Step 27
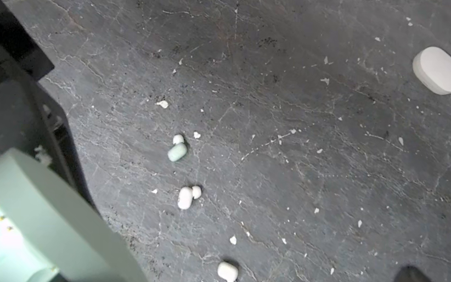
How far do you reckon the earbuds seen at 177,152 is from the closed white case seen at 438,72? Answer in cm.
Approximately 32 centimetres
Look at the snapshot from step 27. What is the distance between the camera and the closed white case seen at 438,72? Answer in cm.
Approximately 43 centimetres
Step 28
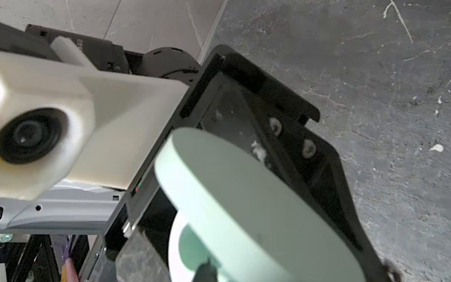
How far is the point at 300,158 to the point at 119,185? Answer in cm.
Approximately 8 centimetres
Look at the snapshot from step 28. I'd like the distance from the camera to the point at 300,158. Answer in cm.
Approximately 15 centimetres
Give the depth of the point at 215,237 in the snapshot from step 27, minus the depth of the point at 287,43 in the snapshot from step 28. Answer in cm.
-18 centimetres
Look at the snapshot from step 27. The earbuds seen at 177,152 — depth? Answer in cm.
Approximately 42 centimetres
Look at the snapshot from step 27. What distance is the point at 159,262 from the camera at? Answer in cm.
Approximately 42 centimetres
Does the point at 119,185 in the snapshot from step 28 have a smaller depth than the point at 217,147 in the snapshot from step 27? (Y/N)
Y
